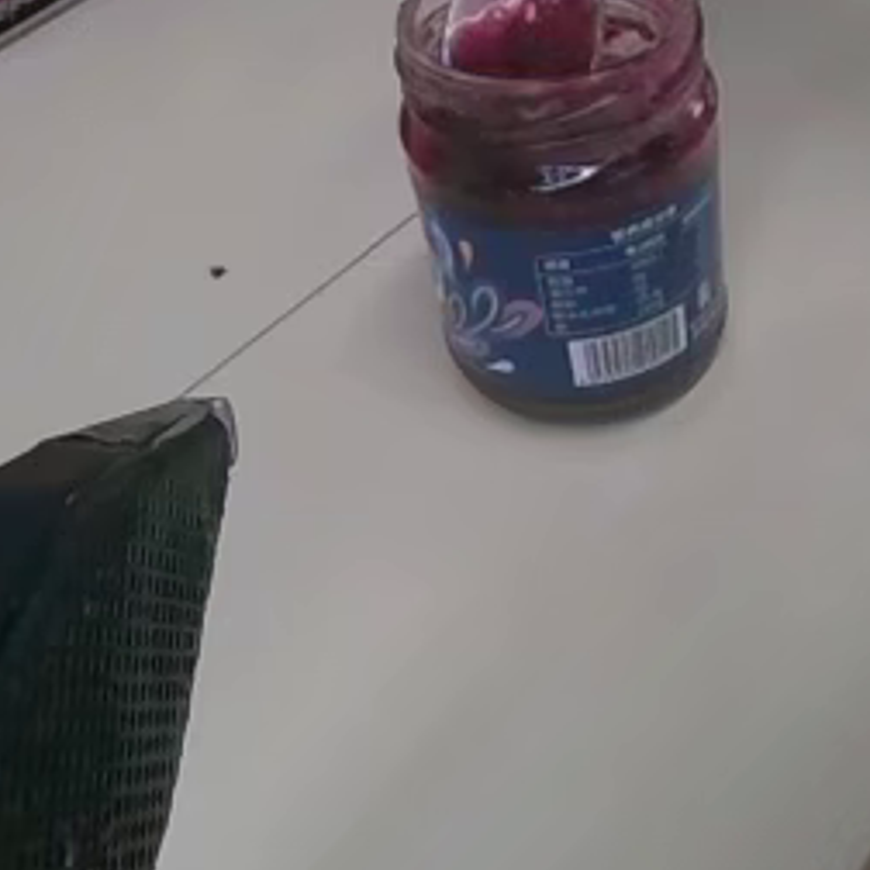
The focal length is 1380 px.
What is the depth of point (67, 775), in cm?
7.0
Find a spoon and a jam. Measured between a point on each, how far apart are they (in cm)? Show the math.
Spoon: at (526, 18), depth ≈ 23.7 cm
Jam: at (571, 191), depth ≈ 23.8 cm
Gap in the image plane ≈ 3.1 cm
Depth gap = 23.8 - 23.7 = 0.1 cm
Total distance = √(gap in the image plane² + depth gap²) = √(3.1² + 0.1²) = 3.1 cm
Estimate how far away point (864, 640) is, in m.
0.23
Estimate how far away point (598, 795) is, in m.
0.22
